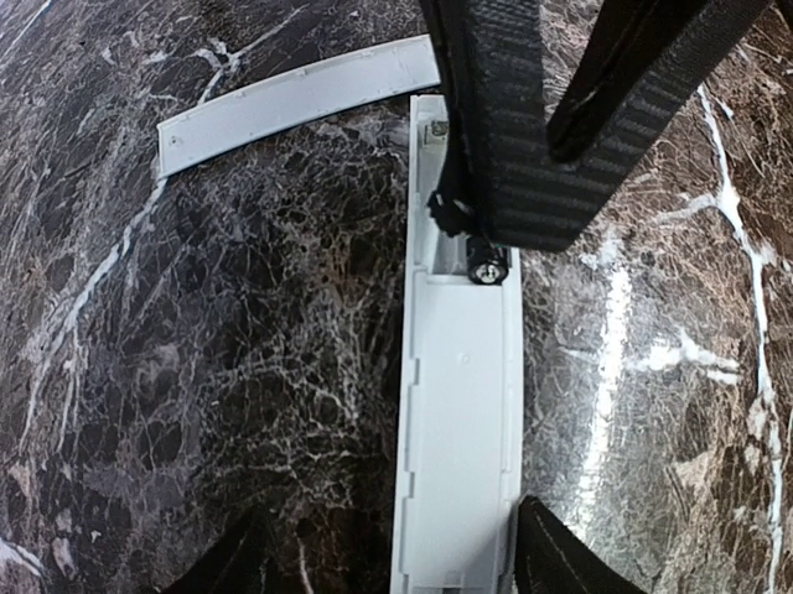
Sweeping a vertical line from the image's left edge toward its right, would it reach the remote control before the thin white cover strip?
no

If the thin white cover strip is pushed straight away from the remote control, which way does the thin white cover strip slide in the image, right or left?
left

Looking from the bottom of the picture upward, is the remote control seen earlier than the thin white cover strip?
yes

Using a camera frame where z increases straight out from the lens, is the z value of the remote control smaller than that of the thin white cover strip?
yes

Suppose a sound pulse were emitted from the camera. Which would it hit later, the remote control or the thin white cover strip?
the thin white cover strip

